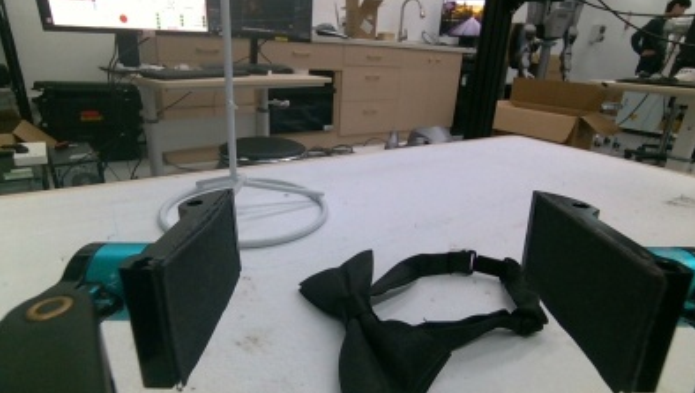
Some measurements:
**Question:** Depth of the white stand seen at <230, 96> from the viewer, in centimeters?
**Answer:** roughly 29.5 cm

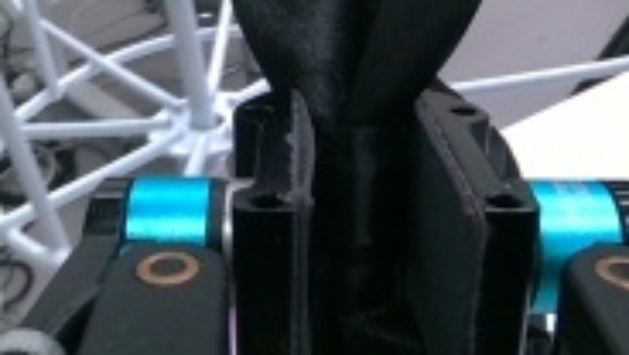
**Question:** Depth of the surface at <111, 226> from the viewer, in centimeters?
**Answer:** roughly 8.8 cm

